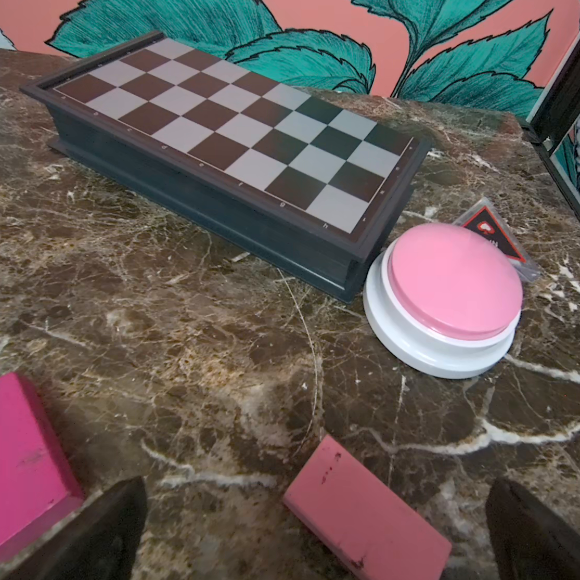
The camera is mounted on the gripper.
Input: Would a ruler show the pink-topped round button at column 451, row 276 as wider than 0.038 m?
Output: Yes
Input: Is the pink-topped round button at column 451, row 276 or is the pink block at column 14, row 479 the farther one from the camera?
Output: The pink-topped round button
